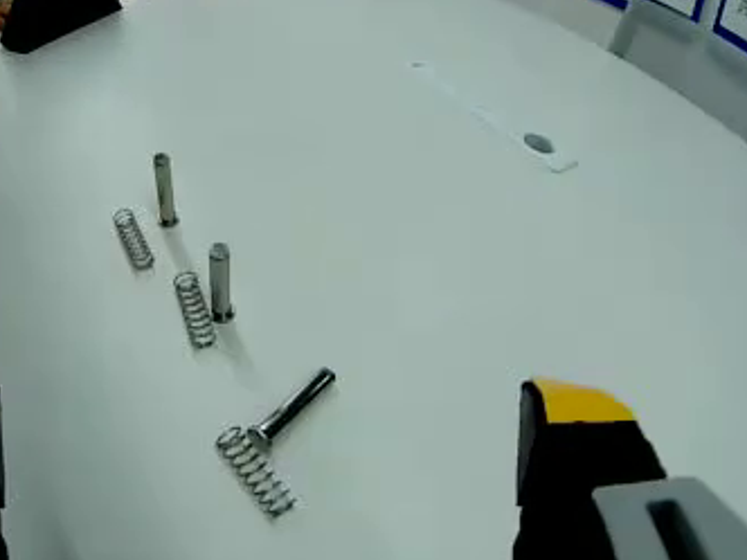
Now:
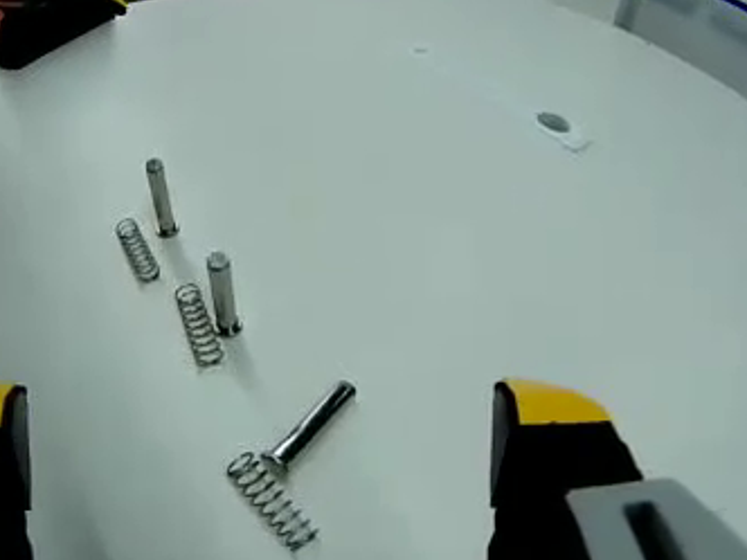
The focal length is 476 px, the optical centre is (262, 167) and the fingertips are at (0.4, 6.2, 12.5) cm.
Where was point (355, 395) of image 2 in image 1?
[335, 381]
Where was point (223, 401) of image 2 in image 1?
[215, 380]
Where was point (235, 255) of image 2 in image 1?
[230, 247]
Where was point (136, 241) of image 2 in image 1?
[131, 230]
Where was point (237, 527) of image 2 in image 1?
[221, 495]
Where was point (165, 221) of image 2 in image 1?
[166, 212]
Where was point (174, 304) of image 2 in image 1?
[172, 290]
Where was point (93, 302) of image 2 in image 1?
[89, 287]
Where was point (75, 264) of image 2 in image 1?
[73, 250]
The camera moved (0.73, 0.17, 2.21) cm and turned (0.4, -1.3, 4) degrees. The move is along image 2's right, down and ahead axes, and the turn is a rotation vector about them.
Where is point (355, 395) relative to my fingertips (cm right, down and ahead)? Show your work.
Match in image 1: (335, 381)
Lens distortion: too large to triangulate
Depth by eye ≈ 22.2 cm
Right of the camera ≈ 4.8 cm
Down from the camera ≈ 11.7 cm
Offset = (right, down, depth) − fingertips = (4.8, 11.7, 22.2) − (0.4, 6.2, 12.5) = (4.4, 5.5, 9.7) cm
Between the fingers? no
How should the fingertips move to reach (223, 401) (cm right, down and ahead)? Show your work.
Match in image 1: (215, 380)
Lens distortion: noticeable, but triangulation still works here
Without the rotation = (215, 380) rotated by (-0.4, 1.3, -4) degrees = (241, 386)
Disparity in x = 241 − 223 = 18 px
Pixels from centre = 241 − 262 = -21 px
Depth = (focal length × move right − pixels from centre × move ahead) ÷ disparity = (476 × 0.73 − (-21) × 2.21) ÷ 18 = (347.48 − (-46.41)) ÷ 18 = 393.89 ÷ 18 = 21.9 cm
Right of the camera ≈ -1.9 cm
Down from the camera ≈ 11.8 cm
Offset = (right, down, depth) − fingertips = (-1.9, 11.8, 21.9) − (0.4, 6.2, 12.5) = (-2.3, 5.6, 9.4) cm
Between the fingers? no
